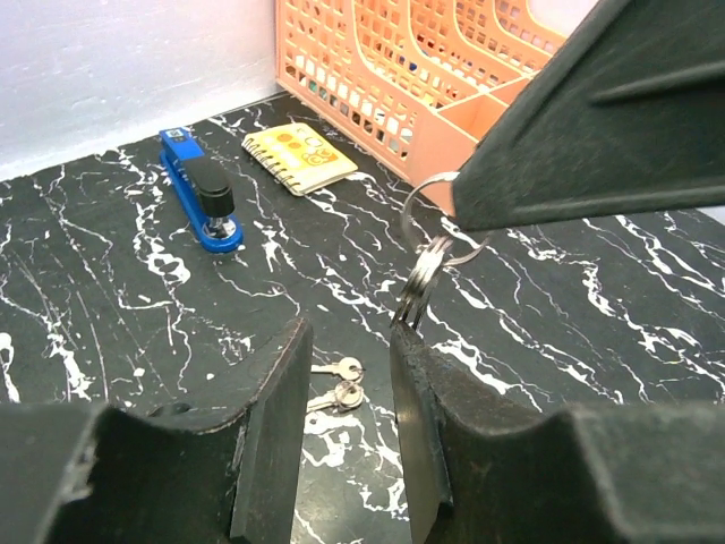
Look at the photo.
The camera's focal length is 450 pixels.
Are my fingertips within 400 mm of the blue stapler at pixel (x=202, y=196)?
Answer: yes
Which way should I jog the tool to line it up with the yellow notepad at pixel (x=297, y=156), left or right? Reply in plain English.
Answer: The yellow notepad at pixel (x=297, y=156) lies to the gripper's left.
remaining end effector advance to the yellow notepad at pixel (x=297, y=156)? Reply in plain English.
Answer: In the pointing direction, the distance still to close between the jaws and the yellow notepad at pixel (x=297, y=156) is 0.318 m.
